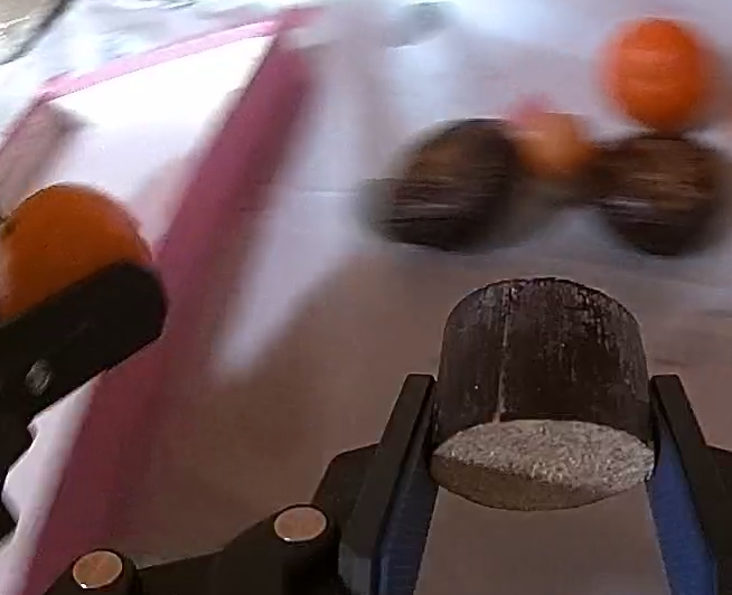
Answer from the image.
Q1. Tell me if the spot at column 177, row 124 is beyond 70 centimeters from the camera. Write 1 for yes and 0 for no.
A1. 0

